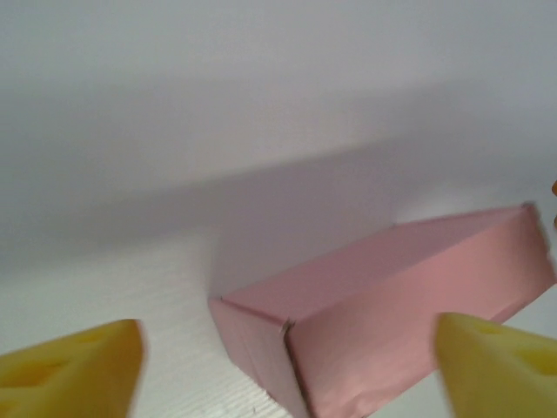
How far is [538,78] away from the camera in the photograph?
41.5 cm

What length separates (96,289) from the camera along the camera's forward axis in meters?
0.177

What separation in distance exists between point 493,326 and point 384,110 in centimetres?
24.2

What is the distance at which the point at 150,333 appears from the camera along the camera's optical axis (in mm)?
185

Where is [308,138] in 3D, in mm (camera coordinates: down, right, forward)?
(-51, 24, 251)

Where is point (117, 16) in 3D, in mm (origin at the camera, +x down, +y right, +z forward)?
(-115, -95, 203)

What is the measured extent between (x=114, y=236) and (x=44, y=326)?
53 mm

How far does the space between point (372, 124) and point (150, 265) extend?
0.204m

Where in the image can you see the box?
(392,305)

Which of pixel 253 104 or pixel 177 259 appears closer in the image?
pixel 177 259

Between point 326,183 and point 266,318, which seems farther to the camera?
point 326,183

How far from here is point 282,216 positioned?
23.1 cm

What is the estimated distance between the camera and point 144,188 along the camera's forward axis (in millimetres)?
195

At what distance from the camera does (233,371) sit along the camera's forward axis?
0.201 metres

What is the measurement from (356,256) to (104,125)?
0.162m

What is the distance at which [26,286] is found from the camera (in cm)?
16.4

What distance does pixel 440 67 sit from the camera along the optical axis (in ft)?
1.096

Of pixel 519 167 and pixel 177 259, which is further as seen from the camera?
pixel 519 167
